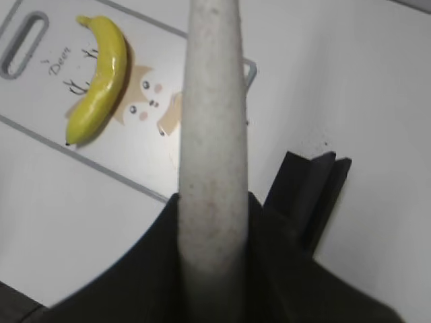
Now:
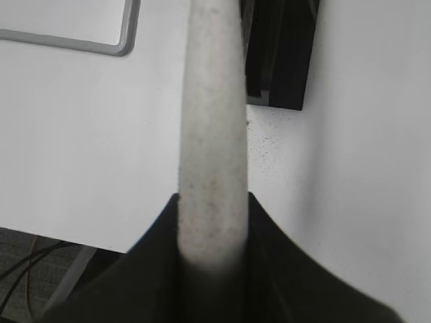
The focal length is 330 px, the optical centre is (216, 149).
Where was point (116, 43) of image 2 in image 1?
hidden
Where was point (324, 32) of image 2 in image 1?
[326, 242]
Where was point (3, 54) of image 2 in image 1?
[93, 180]
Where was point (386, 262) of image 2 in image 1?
out of view
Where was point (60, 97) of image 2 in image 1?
[126, 225]
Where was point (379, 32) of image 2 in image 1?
[363, 255]
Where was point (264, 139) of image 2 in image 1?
hidden
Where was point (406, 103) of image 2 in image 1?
hidden
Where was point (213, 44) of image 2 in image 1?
moved
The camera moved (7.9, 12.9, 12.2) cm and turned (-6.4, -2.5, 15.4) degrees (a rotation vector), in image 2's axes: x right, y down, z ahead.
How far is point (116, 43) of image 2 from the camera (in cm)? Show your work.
Match in image 1: hidden, so can't triangulate
Depth ≈ 31.4 cm
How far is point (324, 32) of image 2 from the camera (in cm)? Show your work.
Match in image 1: (326, 242)
Lens distortion: small
Corrected for the turn = (326, 242) rotated by (6.4, 2.5, -15.4) degrees = (356, 171)
Disparity in y = 171 − 32 = 139 px
Pixels from centre = 171 − 149 = 22 px
Depth = (focal length × move down − pixels from centre × move ahead) / disparity = (330 × 12.9 − 22 × 12.2) / 139 = (4257 − 268.4) / 139 = 3988.6 / 139 = 28.7 cm
